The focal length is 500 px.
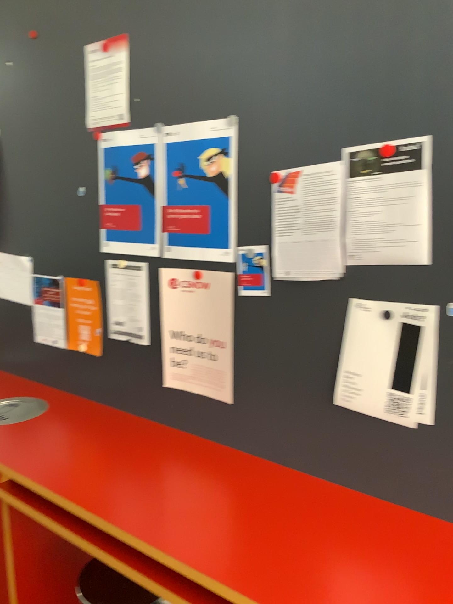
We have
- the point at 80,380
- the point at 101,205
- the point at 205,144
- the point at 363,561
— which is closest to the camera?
the point at 363,561

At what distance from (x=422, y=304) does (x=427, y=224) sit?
191 mm

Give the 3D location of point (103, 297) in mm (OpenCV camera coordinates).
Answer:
(-453, 7, 1876)

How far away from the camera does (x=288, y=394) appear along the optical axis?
147cm

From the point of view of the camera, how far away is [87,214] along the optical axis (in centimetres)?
188

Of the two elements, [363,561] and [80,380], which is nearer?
[363,561]

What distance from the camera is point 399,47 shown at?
1.17 metres

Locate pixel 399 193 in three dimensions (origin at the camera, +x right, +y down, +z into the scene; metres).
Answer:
(0.42, -0.25, 1.22)

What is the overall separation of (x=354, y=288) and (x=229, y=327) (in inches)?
16.6

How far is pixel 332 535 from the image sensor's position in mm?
1182

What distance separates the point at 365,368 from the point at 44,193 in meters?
1.42

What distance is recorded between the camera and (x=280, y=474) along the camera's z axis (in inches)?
57.8

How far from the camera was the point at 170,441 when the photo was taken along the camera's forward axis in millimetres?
1668

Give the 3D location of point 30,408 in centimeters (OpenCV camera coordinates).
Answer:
(-75, 43, 194)

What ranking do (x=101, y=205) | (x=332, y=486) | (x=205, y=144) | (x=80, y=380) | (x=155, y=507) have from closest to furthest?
(x=155, y=507) → (x=332, y=486) → (x=205, y=144) → (x=101, y=205) → (x=80, y=380)

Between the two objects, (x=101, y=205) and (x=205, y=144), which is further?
(x=101, y=205)

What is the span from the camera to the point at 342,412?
1369 millimetres

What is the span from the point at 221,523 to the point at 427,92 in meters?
1.12

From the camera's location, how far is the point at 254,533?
3.90 ft

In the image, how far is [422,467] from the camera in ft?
4.14

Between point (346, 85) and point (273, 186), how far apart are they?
1.03 feet

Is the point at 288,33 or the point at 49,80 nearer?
the point at 288,33

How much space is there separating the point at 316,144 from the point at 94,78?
35.3 inches
